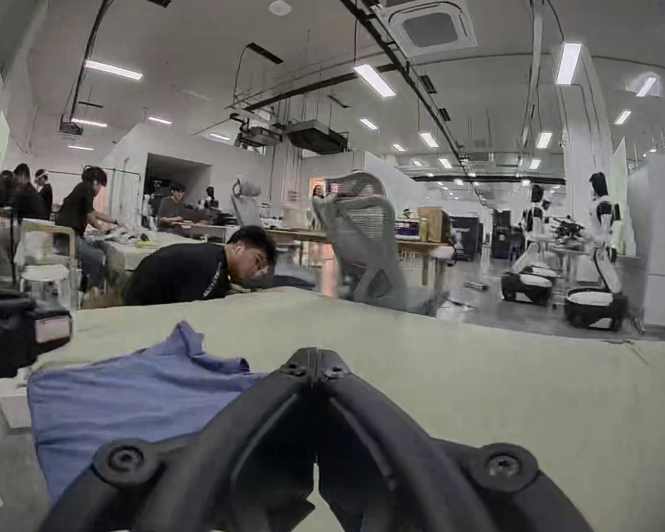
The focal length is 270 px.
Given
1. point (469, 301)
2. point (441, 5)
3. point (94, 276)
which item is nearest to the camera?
point (94, 276)

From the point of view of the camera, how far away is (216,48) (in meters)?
4.79

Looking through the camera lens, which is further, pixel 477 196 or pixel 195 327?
pixel 477 196

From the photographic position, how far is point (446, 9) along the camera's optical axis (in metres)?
1.84

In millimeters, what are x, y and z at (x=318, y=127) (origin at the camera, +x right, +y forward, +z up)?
(-346, 6335, 3536)

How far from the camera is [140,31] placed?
11.698 feet

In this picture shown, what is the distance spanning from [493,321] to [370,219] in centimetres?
215.0

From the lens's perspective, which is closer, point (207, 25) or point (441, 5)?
point (441, 5)

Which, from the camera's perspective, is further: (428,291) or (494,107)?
(494,107)

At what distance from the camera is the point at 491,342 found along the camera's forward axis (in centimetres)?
77.7

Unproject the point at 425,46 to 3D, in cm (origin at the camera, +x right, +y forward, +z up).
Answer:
(125.0, 257.3, 276.4)

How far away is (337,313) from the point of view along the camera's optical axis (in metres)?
1.06

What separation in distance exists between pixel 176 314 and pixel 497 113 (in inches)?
368.95

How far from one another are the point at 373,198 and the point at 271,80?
24.957 feet

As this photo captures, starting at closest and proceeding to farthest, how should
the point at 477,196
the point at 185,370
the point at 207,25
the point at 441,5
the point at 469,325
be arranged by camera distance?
the point at 185,370
the point at 469,325
the point at 441,5
the point at 207,25
the point at 477,196

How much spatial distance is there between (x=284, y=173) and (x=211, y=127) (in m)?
2.89

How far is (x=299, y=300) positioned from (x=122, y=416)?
3.007 feet

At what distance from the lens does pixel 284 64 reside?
5.67 meters

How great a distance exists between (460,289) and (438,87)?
594.1 cm

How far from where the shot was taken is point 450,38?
7.623 ft

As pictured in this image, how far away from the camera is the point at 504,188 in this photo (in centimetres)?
721.5

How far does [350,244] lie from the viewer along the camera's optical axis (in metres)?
1.20

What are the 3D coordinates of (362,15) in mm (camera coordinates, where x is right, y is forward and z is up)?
(421, 2415, 3129)
